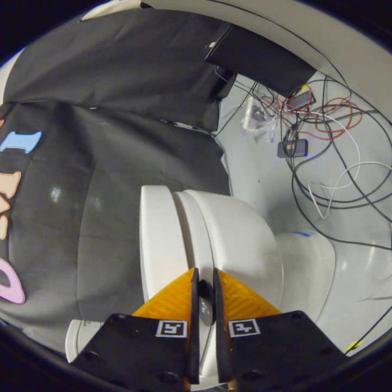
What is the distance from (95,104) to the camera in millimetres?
753

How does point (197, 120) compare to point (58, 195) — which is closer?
point (58, 195)

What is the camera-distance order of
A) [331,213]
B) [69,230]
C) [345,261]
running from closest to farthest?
[345,261] → [331,213] → [69,230]

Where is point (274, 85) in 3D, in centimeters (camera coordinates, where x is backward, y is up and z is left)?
(-40.1, 39.3, -22.8)

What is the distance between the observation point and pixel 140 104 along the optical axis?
81.8cm

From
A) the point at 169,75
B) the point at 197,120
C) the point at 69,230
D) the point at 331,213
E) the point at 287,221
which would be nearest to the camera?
the point at 331,213

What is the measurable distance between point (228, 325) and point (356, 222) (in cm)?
38.1

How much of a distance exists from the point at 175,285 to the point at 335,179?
418 millimetres

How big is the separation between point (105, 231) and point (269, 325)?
2.195 ft

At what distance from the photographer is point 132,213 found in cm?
67.9

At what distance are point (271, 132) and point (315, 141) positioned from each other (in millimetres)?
214

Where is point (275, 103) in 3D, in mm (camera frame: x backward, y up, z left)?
(-515, 388, -278)

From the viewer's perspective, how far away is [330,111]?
30.9cm

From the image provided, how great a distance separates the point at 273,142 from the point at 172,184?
0.480 metres

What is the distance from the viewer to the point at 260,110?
0.584 meters

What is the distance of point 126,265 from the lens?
22.64 inches

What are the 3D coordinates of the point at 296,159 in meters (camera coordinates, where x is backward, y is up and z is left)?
(-0.447, 0.126, -0.287)

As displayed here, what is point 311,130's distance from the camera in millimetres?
385

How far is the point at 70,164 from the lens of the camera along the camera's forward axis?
644mm

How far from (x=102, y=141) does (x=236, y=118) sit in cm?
67.9

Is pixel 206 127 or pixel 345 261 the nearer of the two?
pixel 345 261

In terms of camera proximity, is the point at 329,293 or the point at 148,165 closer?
the point at 329,293

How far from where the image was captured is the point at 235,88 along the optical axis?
0.829 meters
